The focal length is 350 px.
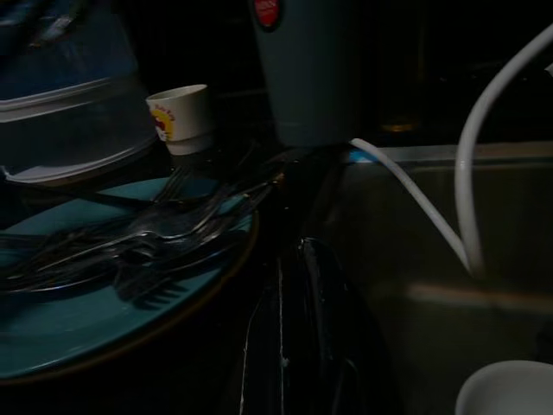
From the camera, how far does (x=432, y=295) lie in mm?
433

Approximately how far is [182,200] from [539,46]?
29.3 centimetres

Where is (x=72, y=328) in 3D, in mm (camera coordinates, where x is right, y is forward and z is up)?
(-111, 188, -69)

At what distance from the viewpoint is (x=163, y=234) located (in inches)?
8.76

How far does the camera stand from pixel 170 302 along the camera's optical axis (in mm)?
173

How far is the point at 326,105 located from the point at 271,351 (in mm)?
354

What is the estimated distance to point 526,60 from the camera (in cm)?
25.7

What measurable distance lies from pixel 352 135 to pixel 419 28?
0.129m

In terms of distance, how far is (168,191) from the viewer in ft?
0.988

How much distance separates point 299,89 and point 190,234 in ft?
0.767

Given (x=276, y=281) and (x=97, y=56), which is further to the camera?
(x=97, y=56)

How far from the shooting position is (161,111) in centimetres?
45.4

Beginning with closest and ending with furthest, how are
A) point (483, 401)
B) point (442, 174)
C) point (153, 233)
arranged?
1. point (153, 233)
2. point (483, 401)
3. point (442, 174)

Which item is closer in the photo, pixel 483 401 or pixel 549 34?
pixel 549 34

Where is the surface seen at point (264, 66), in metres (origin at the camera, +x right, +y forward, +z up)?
(-0.013, 0.403, 0.158)

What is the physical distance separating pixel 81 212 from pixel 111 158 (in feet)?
0.612

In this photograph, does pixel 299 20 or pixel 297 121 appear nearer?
pixel 299 20

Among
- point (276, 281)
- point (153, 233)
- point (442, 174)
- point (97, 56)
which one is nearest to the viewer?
point (276, 281)

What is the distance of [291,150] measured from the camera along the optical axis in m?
0.427

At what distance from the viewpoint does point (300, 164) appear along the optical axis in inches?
15.24

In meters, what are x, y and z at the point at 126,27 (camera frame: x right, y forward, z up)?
(-0.215, 0.496, 0.251)

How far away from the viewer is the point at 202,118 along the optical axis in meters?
0.465

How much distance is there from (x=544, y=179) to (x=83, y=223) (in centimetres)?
45.1
